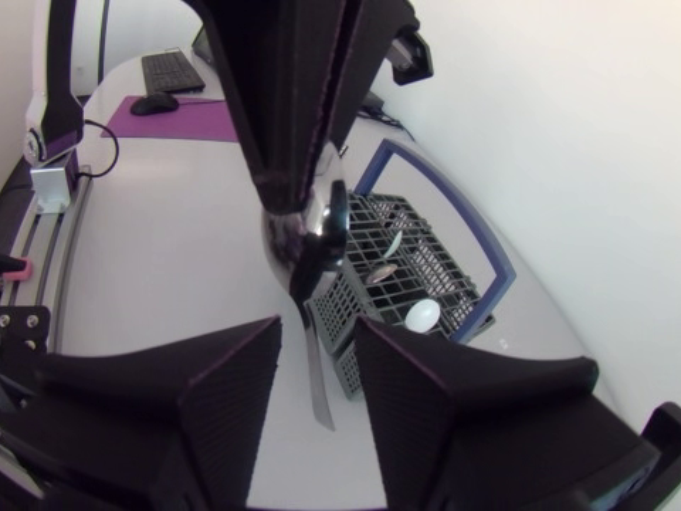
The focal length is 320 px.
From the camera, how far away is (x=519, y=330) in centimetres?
51.8

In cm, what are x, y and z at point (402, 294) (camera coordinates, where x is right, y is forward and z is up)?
(6.0, 30.9, -3.8)

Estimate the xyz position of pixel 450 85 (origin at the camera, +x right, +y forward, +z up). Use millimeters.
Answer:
(344, 849, 511)

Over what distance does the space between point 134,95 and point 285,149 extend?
2.947 feet

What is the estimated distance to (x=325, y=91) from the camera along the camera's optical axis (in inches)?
2.72

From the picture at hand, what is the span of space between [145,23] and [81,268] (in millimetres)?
2654

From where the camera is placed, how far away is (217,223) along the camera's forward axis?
17.98 inches

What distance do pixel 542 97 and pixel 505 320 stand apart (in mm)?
536

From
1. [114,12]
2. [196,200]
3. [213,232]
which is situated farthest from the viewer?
[114,12]

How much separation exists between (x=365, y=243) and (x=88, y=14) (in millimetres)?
2882

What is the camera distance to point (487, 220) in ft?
2.53

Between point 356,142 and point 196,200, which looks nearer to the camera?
point 196,200

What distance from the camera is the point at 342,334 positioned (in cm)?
34.4

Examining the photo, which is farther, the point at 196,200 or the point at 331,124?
the point at 196,200

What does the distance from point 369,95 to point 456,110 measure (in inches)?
13.39

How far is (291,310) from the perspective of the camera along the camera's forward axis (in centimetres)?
39.8

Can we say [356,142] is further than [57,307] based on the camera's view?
Yes

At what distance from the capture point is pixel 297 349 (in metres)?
0.36

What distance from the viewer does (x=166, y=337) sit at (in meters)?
0.31

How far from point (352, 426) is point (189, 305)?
23.2 centimetres

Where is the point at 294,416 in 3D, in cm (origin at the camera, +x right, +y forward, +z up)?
(-4.6, 30.5, -16.8)

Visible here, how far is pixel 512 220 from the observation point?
2.414 feet

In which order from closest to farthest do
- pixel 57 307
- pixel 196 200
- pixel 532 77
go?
pixel 57 307
pixel 196 200
pixel 532 77
